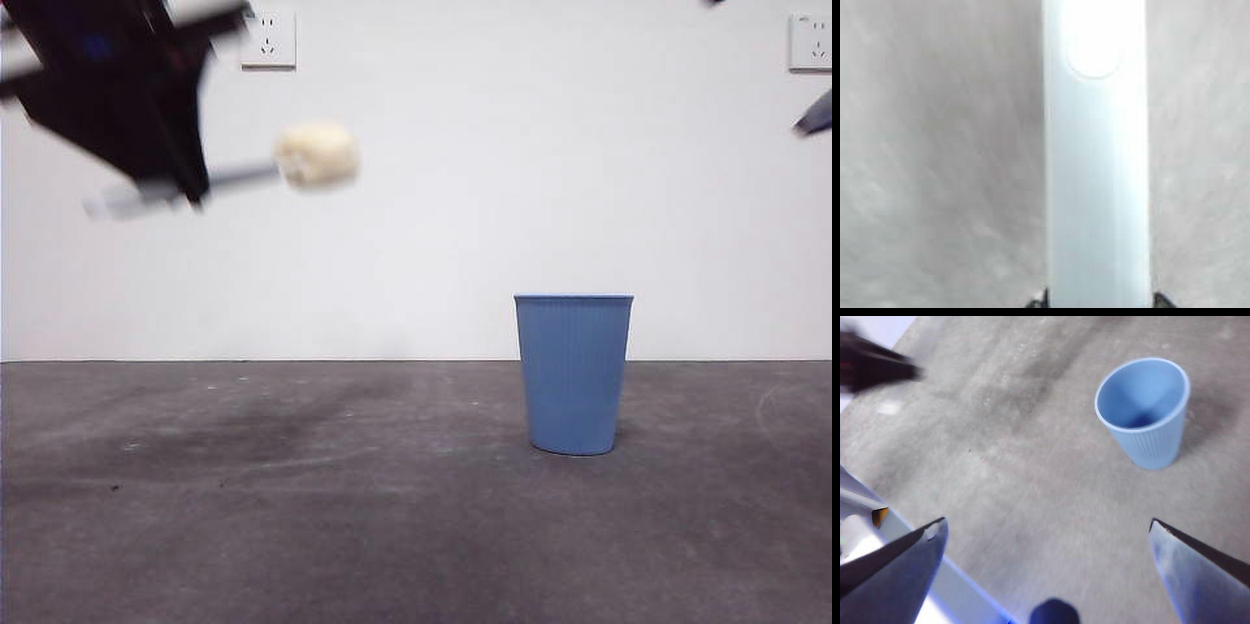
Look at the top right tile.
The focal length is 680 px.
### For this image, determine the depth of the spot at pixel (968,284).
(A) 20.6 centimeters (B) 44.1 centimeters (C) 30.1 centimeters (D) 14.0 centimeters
(C)

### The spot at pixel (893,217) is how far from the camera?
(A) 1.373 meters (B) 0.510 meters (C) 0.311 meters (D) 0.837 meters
(C)

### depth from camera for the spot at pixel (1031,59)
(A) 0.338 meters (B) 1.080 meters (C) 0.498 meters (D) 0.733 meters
(A)

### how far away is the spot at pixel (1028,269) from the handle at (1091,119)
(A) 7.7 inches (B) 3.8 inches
(A)

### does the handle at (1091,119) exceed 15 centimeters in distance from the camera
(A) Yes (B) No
(B)

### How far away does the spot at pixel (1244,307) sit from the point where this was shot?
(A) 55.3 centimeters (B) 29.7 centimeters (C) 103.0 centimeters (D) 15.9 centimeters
(B)

